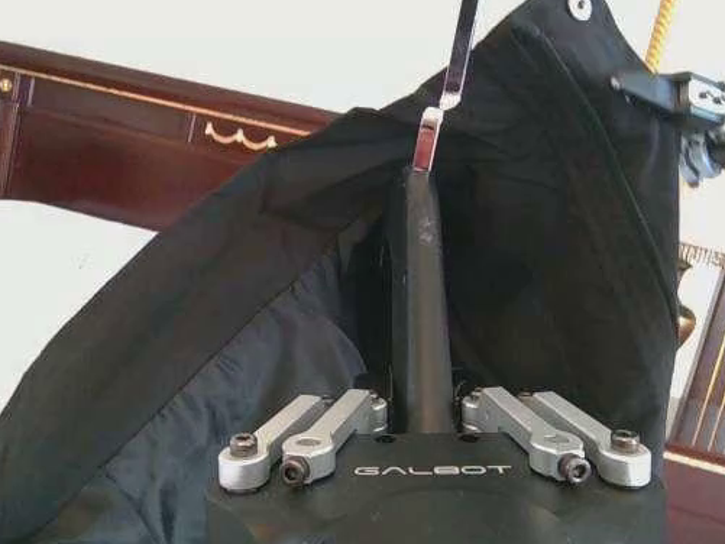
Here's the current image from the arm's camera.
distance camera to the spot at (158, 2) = 1944 millimetres
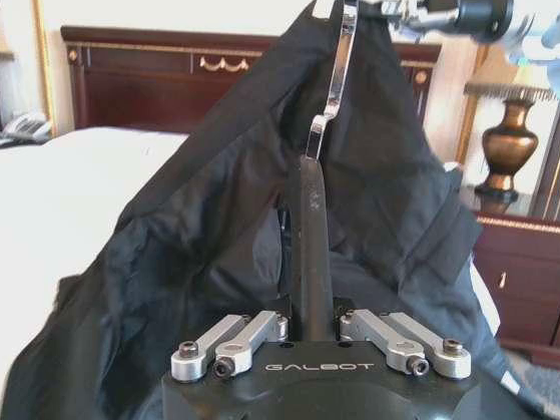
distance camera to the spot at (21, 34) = 2305 millimetres
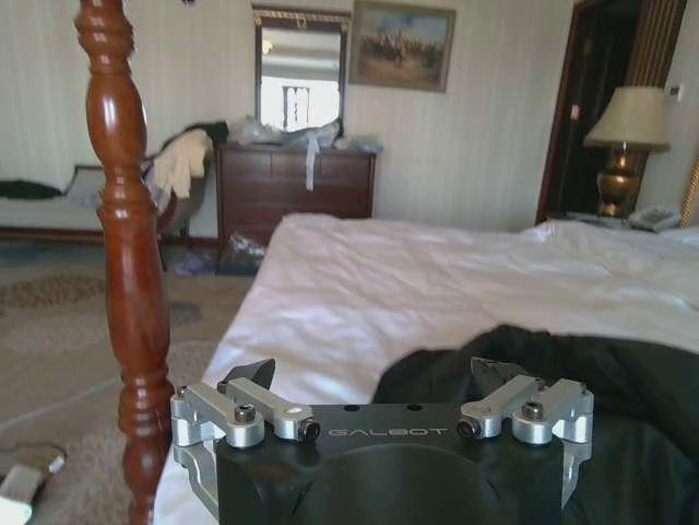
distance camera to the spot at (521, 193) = 3884 millimetres
